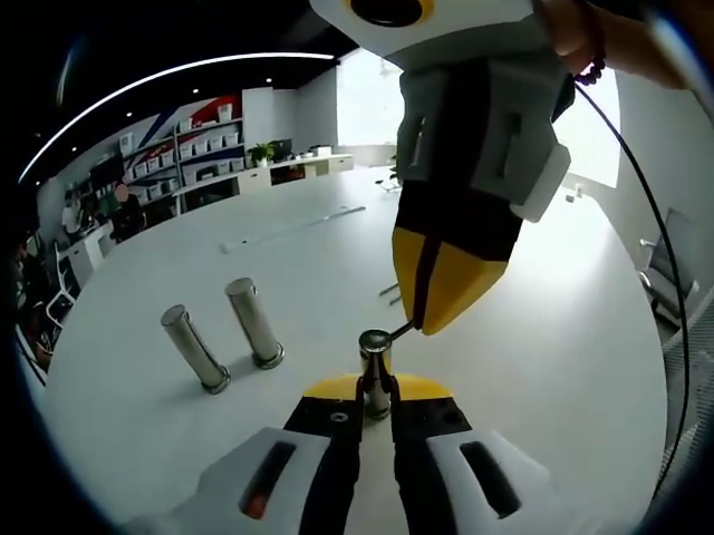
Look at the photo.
How far does the camera sit from the point at (x=563, y=237)? Give it in cm.
35.9 centimeters
How far does the camera sit from the point at (x=394, y=258)? Give it in cm.
11.0 centimeters
How far does the camera sit from the point at (x=378, y=155)? Give it in cm.
338.5 centimeters
How far does the camera sit from the point at (x=538, y=198)? Give it in cm.
6.1 centimeters
